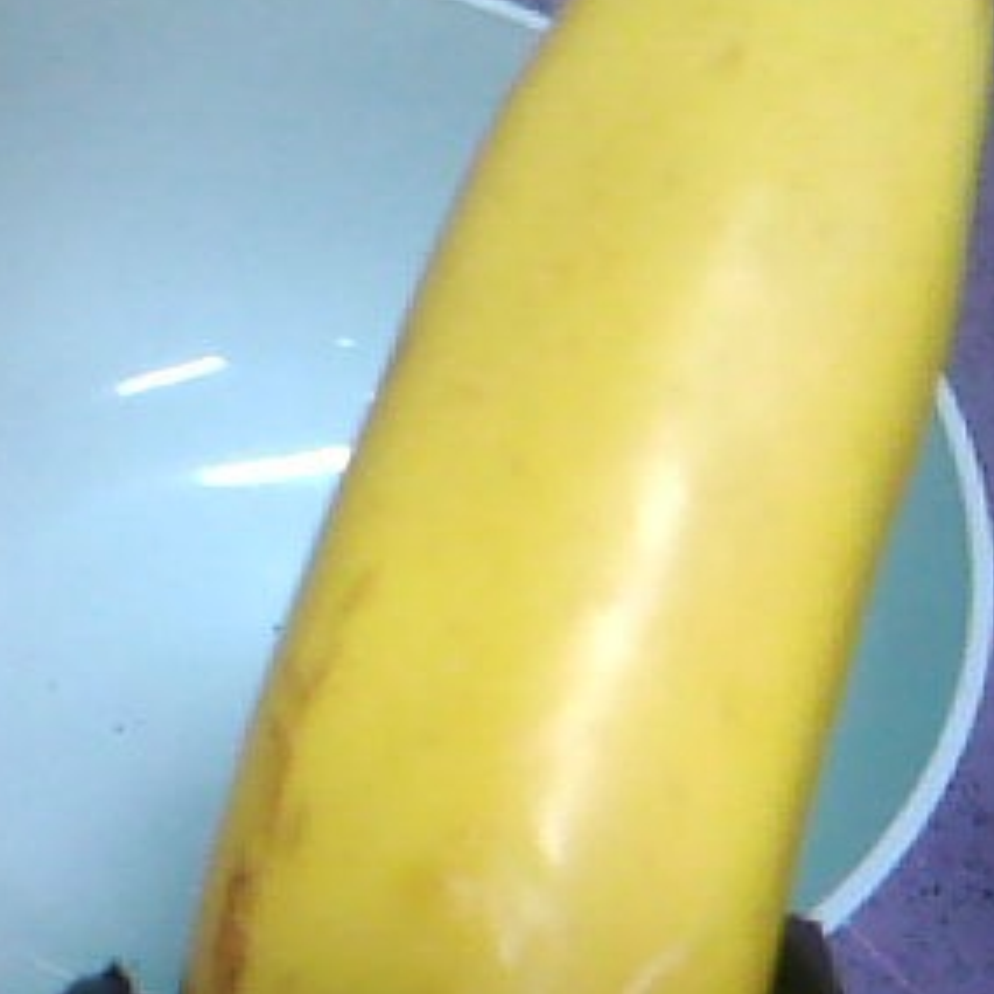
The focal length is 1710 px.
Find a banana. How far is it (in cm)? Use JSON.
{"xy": [495, 897], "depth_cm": 9.9}
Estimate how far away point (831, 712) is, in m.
0.11
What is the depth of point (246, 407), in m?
0.33
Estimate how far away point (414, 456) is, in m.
0.11
